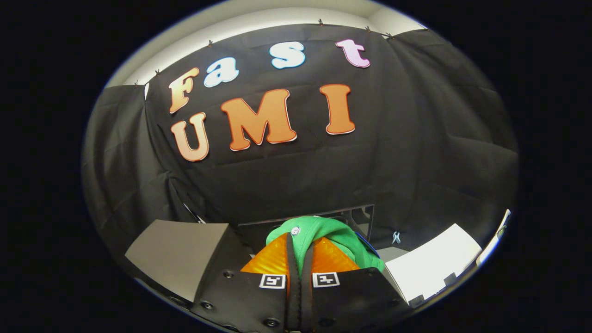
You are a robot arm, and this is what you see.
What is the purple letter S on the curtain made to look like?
The letter S isn't purple; it is white with a light blue edge.

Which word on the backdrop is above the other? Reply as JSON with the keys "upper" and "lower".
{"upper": "Fast", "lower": "UMI"}

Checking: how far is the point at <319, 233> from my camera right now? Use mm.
~120 mm

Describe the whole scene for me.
A wide, round fisheye view looks toward a dark cloth backdrop with large colourful letters on it. At the bottom, a gripper with orange fingers and two black-and-white markers is in front of a bright green item. Pale panels stand at the left and right, and a light wall shows above the cloth.

